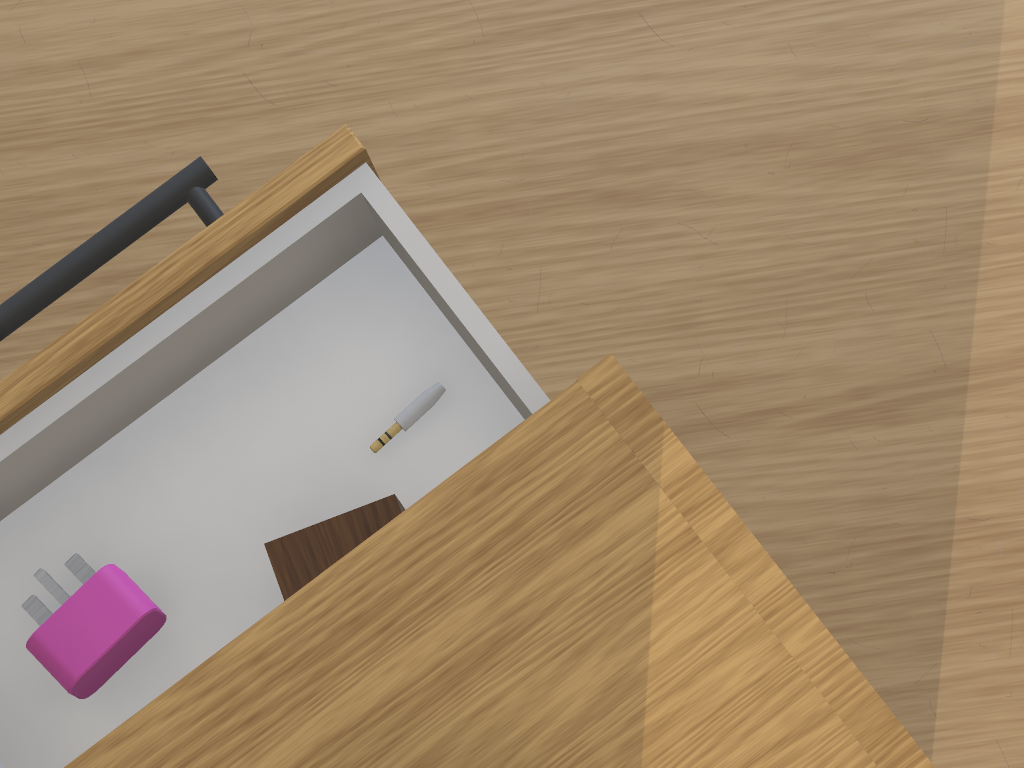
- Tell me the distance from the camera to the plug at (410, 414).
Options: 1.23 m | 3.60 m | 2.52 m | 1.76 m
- 1.23 m
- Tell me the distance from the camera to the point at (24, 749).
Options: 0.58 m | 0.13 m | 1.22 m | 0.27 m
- 1.22 m
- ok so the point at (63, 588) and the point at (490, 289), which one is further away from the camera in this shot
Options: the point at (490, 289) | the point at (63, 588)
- the point at (490, 289)
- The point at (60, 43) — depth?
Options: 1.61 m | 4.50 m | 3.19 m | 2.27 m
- 1.61 m
